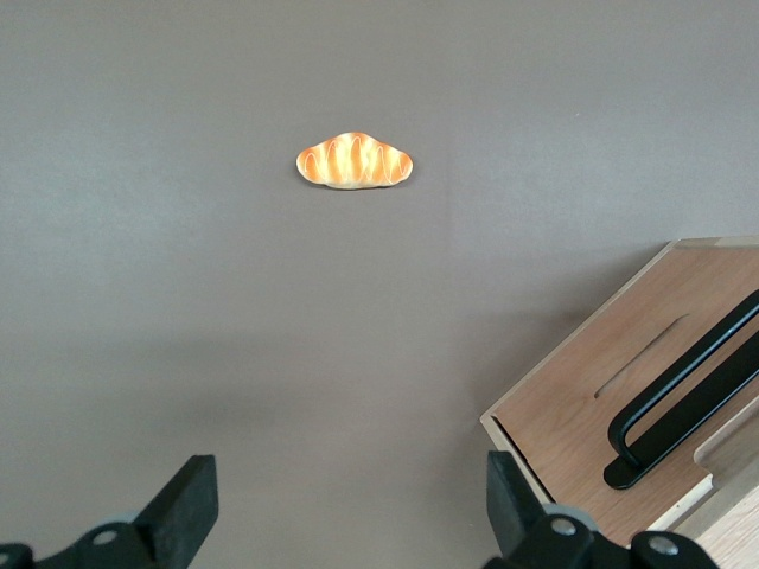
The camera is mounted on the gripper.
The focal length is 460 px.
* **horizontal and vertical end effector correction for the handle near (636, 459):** right 189mm, down 89mm
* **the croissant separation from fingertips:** 415mm
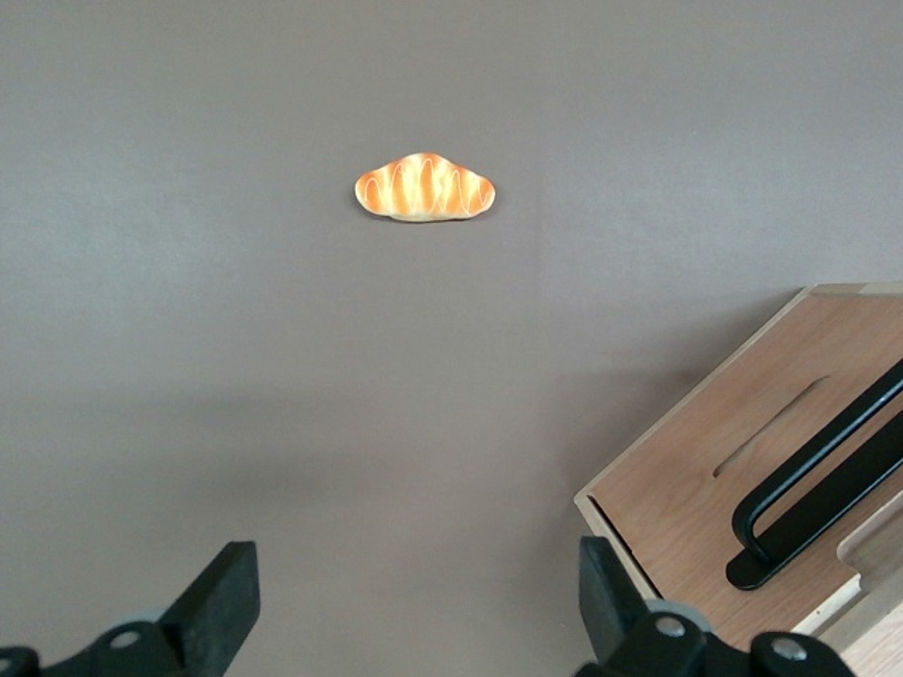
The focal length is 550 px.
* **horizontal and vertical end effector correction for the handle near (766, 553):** right 192mm, down 91mm
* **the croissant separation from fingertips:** 408mm
